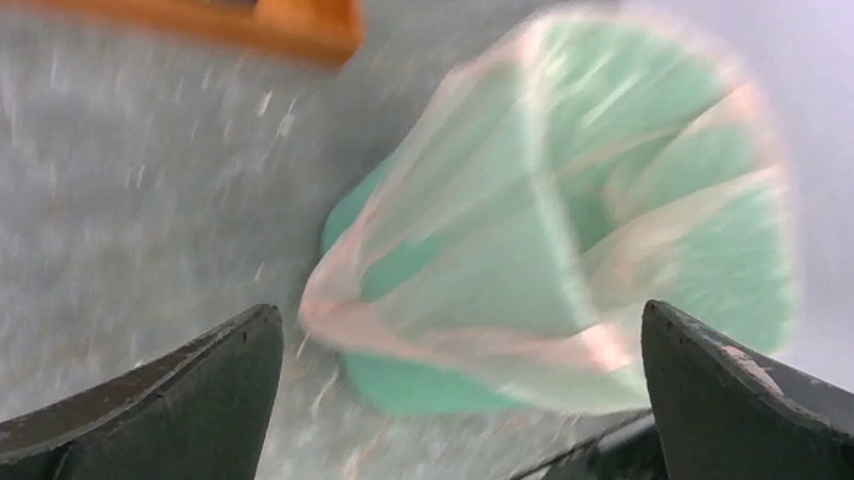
Input: What distance is the bin @ [417, 387] from the robot's fingertips?
Output: approx. 26 cm
